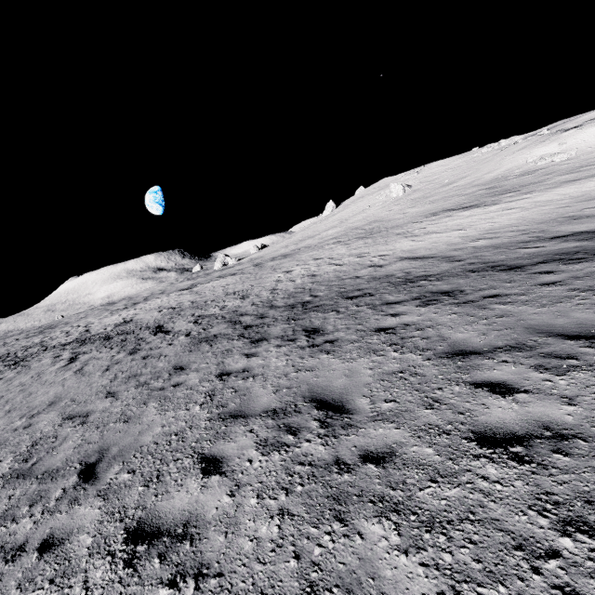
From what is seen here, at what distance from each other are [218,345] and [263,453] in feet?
21.3

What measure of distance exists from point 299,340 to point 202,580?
5.81m

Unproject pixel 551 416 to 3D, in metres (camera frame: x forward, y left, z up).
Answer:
(3.36, -2.87, -1.35)

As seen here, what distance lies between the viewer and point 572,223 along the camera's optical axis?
12352 mm

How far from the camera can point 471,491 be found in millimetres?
2791

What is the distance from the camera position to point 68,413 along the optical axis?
7914 mm

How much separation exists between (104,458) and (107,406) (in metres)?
2.79

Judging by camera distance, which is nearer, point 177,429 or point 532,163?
point 177,429

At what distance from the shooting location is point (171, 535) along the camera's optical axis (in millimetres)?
3258

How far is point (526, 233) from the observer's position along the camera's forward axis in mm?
13016

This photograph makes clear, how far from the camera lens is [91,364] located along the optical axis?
1291 cm

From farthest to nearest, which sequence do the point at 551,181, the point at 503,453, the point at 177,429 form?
the point at 551,181 → the point at 177,429 → the point at 503,453

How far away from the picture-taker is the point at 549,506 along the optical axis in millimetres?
2482

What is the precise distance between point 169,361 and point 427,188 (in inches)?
1797

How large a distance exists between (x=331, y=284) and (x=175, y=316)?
37.2 ft

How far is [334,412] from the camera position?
4.60 m

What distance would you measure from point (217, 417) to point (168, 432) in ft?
3.00

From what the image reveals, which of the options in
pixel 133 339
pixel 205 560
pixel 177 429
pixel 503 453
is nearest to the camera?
pixel 205 560

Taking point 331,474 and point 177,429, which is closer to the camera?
point 331,474

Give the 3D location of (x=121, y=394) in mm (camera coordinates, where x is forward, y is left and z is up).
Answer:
(8141, 4821, -2658)

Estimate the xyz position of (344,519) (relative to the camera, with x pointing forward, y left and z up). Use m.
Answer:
(2.88, -0.45, -2.15)

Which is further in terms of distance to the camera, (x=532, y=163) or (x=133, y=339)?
(x=532, y=163)

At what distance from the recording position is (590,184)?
18.3m
